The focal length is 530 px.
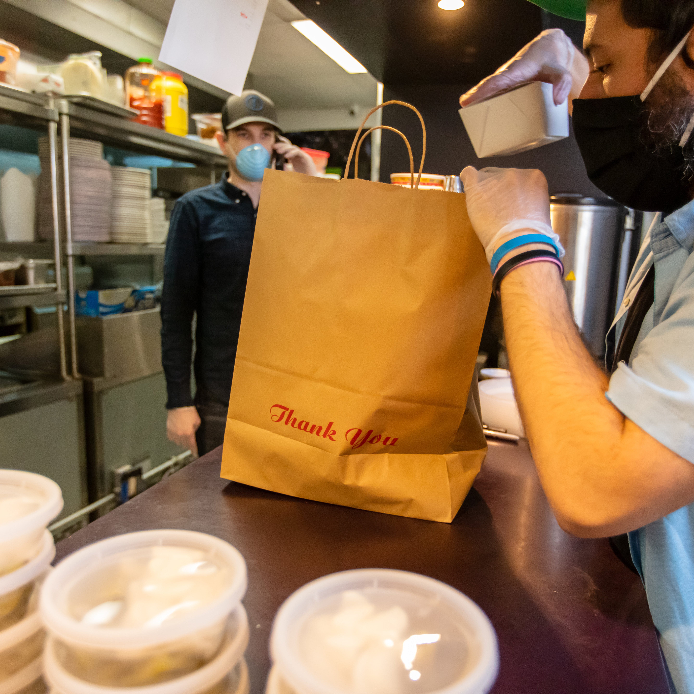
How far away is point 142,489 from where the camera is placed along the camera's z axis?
2619 millimetres

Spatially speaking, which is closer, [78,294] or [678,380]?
[678,380]

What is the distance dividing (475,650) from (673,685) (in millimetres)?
413

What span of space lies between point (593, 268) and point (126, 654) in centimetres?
203

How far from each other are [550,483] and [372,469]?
0.29 meters

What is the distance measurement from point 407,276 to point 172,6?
9.12 feet

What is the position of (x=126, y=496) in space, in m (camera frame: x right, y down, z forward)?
(-1.05, 0.71, 2.53)

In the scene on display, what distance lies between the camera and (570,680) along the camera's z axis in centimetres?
51

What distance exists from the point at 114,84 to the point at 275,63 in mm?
1769

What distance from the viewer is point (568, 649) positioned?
0.55m

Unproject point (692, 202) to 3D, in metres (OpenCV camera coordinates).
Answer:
(0.43, -0.18, 0.66)

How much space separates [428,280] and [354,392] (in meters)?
0.19

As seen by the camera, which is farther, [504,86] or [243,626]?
[504,86]

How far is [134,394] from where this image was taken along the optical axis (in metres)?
2.56

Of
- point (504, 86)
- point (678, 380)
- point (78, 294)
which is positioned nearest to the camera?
point (678, 380)

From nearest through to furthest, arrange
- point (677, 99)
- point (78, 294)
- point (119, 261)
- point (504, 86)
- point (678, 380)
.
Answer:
point (678, 380)
point (677, 99)
point (504, 86)
point (78, 294)
point (119, 261)

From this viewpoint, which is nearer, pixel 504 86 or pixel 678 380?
pixel 678 380

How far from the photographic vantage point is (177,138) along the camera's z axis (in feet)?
8.66

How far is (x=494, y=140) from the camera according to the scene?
3.58 ft

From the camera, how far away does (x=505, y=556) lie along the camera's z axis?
71cm

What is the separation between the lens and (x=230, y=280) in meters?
1.78

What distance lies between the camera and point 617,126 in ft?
2.47

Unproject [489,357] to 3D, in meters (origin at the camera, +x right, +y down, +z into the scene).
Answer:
(0.52, 0.04, 1.94)
